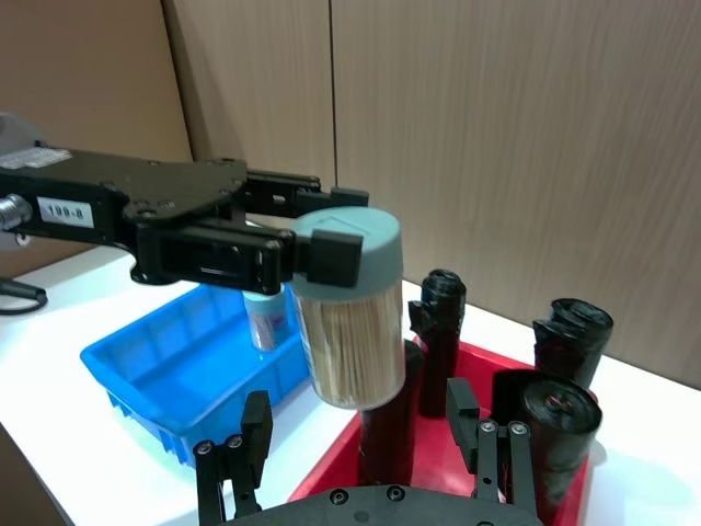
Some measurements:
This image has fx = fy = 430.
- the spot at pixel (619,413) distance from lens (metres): 0.460
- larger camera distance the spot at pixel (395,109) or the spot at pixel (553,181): spot at pixel (395,109)
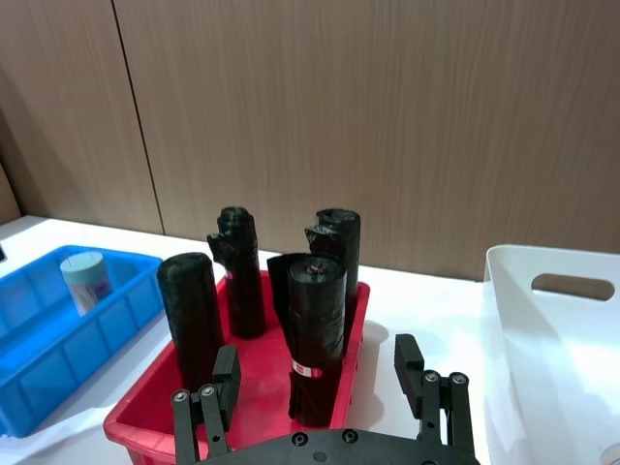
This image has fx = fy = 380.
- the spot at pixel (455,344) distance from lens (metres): 0.453
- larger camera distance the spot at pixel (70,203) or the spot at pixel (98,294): spot at pixel (70,203)
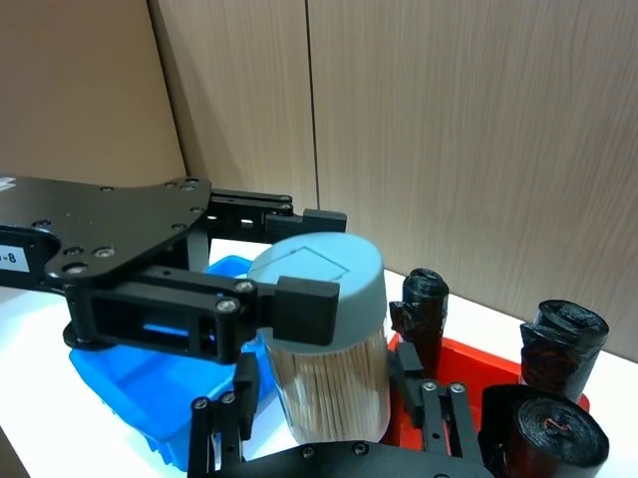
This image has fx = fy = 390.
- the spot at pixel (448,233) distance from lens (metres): 0.549
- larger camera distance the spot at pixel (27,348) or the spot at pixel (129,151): spot at pixel (129,151)
